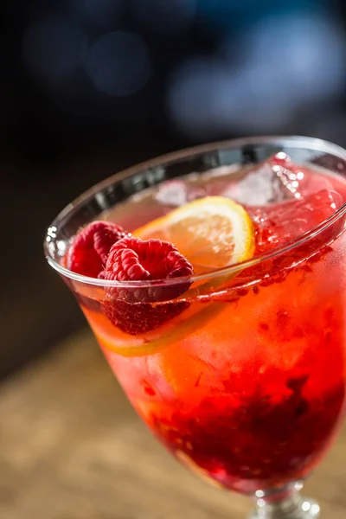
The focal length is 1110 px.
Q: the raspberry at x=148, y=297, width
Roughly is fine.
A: 20 mm
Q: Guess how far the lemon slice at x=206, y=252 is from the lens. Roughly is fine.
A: 288 mm
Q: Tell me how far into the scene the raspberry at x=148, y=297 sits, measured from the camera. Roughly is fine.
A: 266 mm
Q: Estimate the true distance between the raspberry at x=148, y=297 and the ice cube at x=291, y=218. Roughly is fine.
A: 50 mm
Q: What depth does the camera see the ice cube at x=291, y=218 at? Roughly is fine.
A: 293 mm
